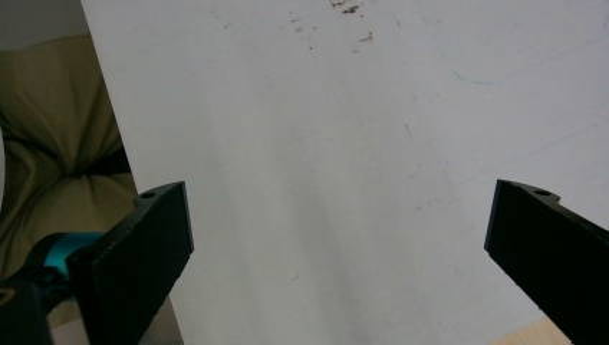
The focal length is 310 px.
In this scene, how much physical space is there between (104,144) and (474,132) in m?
0.503

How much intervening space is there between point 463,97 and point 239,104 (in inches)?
8.02

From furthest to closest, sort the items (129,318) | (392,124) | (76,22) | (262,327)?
(76,22)
(392,124)
(262,327)
(129,318)

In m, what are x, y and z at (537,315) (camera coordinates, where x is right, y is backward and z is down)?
(0.188, -0.249, 0.115)

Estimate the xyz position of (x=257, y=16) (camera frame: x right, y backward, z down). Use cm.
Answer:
(-4.4, -29.8, -14.9)

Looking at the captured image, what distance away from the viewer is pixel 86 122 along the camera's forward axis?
17.48 inches

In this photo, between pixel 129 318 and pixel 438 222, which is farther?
pixel 438 222

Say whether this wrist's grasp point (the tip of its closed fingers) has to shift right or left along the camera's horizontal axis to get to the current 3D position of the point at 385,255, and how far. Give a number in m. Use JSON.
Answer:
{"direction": "right", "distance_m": 0.059}

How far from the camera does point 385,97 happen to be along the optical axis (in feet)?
0.929

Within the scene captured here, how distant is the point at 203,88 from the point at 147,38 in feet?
0.251

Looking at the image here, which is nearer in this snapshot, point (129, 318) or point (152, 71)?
point (129, 318)

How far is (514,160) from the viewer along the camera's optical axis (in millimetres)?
273

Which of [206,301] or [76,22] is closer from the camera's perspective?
[206,301]

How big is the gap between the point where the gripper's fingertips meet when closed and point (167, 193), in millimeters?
54

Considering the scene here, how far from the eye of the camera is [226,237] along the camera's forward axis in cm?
26.1

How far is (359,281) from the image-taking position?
25.4cm

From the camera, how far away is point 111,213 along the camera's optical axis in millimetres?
396

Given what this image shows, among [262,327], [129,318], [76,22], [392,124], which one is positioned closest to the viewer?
[129,318]

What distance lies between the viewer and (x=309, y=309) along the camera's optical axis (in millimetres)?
250

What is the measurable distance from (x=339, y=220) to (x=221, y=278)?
0.108 metres

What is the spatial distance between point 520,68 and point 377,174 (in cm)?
17.1

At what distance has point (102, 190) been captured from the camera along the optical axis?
1.384ft

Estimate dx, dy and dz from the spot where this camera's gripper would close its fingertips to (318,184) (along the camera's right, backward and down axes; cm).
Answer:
(0.3, -15.6, 0.4)

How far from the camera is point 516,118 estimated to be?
0.280m

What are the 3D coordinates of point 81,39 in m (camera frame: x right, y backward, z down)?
(-0.312, -0.434, -0.186)

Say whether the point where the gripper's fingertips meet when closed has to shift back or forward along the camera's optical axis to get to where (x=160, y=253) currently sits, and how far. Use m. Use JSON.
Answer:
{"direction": "back", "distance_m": 0.032}

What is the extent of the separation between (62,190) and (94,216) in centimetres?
7.1
